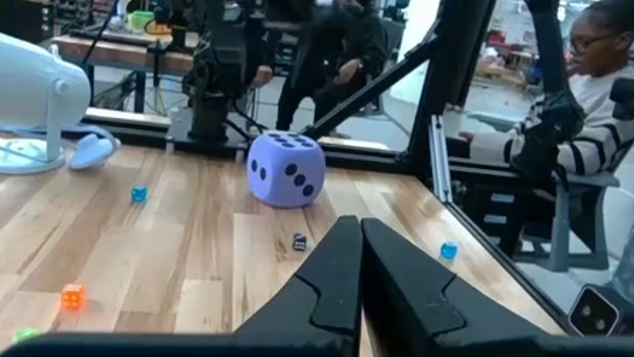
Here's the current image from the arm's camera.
For my depth test, please say which of pixel 238,253 and pixel 213,80 is the farther object.
Pixel 213,80 is the more distant one.
Calculate the distance from pixel 255,204 to pixel 293,9. No need to be exact.
Approximately 0.25 m.
Compare pixel 530,131 with pixel 255,204: which one is closer to the camera?
Pixel 255,204 is nearer.
